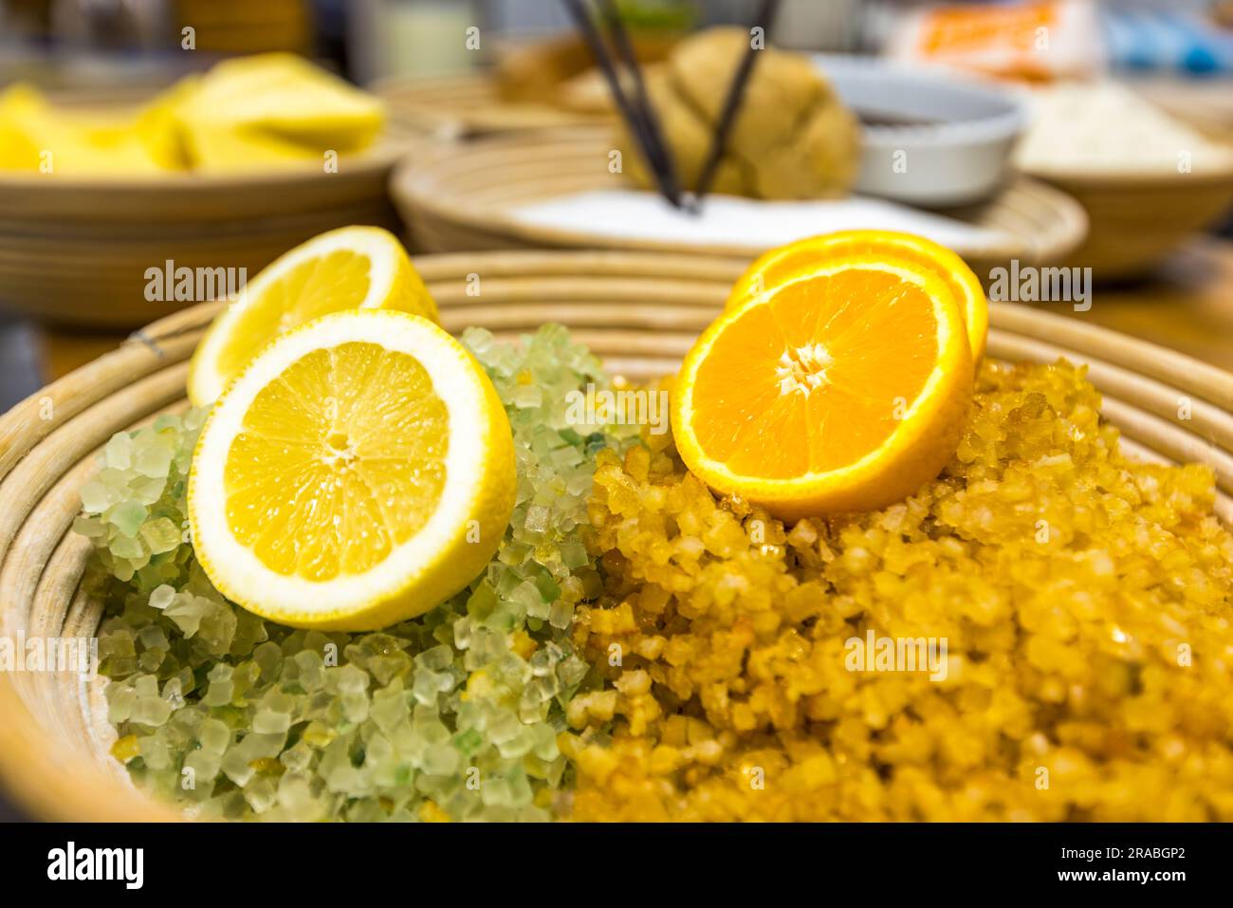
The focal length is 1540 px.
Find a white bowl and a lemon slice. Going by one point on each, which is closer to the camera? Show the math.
White bowl: at (928, 128), depth ≈ 66.8 cm
Lemon slice: at (352, 475), depth ≈ 31.9 cm
Comparison: 31.9 < 66.8
Answer: lemon slice
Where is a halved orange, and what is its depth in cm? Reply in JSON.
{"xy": [827, 389], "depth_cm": 32.8}
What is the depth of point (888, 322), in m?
0.33
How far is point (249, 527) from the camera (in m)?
0.32
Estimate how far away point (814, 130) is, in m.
0.59
